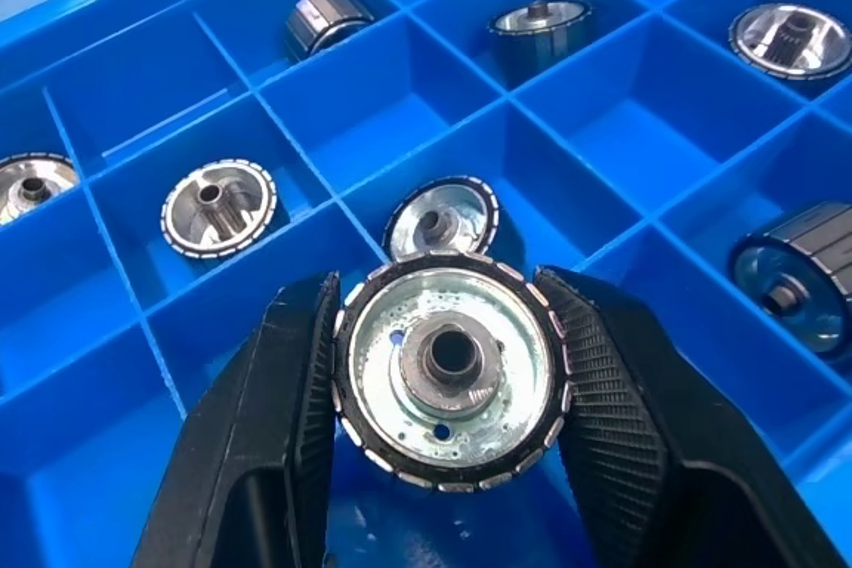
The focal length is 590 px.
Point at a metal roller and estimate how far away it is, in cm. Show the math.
Location: (453, 392)
Opposite edges: (452, 253), (452, 491)
Span in the image = 491 − 253 = 238 px
Physical span ≈ 3.5 cm
Depth = focal length × physical span ÷ span in the image = 590 × 3.5 ÷ 238 = 8.7 cm
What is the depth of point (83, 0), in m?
0.182
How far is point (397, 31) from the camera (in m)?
0.192
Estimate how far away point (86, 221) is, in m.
0.174
